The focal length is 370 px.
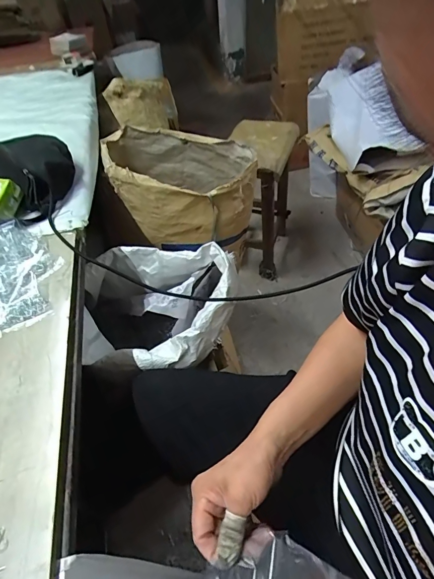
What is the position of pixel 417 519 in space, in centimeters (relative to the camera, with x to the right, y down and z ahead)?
(13.5, 15.5, 24.7)

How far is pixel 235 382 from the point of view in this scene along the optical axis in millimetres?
574

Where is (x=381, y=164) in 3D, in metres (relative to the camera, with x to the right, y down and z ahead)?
(0.524, -0.397, 1.168)

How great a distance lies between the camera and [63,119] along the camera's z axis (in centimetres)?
102.2

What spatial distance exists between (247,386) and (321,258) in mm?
1245

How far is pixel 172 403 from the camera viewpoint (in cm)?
55.3

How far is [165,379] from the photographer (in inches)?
21.70

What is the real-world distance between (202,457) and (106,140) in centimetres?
80.5

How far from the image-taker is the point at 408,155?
3.799 ft

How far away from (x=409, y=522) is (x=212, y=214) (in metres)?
0.74

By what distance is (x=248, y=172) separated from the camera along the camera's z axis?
87.1 cm

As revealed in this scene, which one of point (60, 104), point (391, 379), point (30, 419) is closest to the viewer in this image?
point (391, 379)

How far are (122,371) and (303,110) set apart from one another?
1.99 metres

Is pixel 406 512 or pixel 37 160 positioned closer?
pixel 406 512

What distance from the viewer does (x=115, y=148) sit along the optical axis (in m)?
1.02

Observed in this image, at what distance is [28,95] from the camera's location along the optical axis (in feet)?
4.01

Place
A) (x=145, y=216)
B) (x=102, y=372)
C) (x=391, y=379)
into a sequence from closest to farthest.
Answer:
(x=391, y=379) < (x=102, y=372) < (x=145, y=216)

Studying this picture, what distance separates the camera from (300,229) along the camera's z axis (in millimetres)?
1906

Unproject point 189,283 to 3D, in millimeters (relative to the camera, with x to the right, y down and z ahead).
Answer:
(-49, -11, 651)

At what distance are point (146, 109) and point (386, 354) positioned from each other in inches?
60.64

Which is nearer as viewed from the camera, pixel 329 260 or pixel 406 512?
pixel 406 512

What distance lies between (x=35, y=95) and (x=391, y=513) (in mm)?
1419
